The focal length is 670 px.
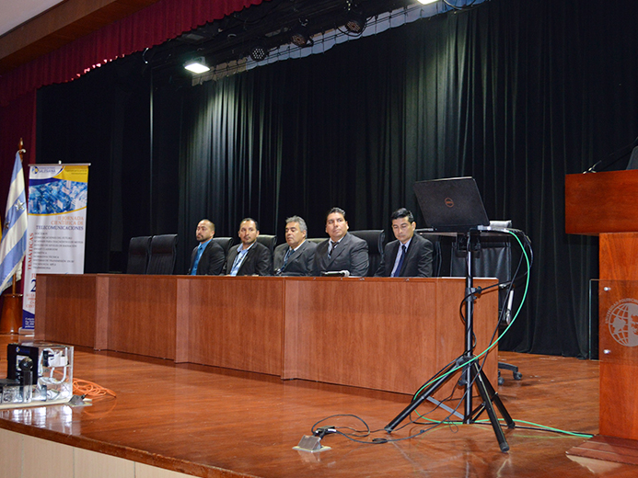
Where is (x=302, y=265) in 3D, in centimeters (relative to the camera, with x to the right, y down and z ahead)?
(-13, 21, 554)

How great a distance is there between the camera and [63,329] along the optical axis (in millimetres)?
6129

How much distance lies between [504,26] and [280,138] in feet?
10.0

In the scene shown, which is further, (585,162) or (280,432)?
(585,162)

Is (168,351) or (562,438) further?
(168,351)

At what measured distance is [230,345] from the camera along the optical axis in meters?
4.52

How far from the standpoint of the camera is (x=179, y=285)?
485 centimetres

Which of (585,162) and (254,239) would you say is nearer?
(585,162)

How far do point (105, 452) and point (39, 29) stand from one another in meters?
5.92

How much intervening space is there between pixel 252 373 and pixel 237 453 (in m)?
2.10

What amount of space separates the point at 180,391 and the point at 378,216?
3.67 metres

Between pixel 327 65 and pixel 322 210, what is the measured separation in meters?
1.57

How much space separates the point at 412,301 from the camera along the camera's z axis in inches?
135

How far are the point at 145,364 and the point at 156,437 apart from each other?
2.37 m

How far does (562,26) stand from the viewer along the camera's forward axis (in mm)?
5345

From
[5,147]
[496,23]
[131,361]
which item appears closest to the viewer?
[131,361]

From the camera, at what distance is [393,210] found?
6658 mm

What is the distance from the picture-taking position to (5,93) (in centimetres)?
853

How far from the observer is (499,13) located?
5.79 metres

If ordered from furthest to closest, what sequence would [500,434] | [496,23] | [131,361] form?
[496,23] > [131,361] > [500,434]

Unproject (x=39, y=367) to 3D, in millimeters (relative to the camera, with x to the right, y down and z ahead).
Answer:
(-1250, 575, 3105)

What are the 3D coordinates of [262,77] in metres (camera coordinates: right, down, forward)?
(-0.66, -1.92, 8.10)

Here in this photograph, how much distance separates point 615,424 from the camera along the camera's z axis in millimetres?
2105
